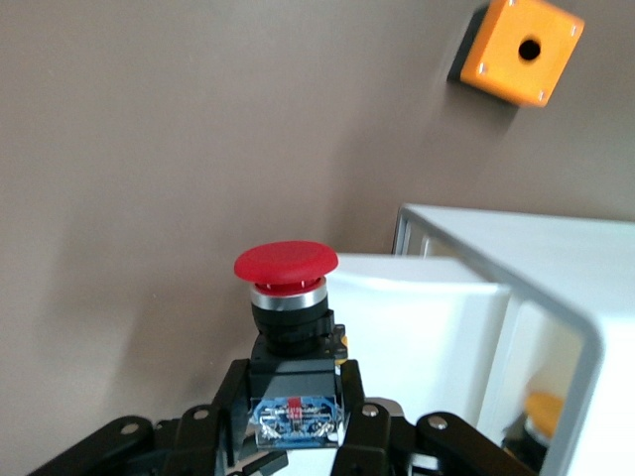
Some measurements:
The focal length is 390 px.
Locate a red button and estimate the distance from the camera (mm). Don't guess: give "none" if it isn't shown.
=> (286, 264), 140 millimeters
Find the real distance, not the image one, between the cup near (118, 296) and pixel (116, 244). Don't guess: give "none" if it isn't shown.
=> none
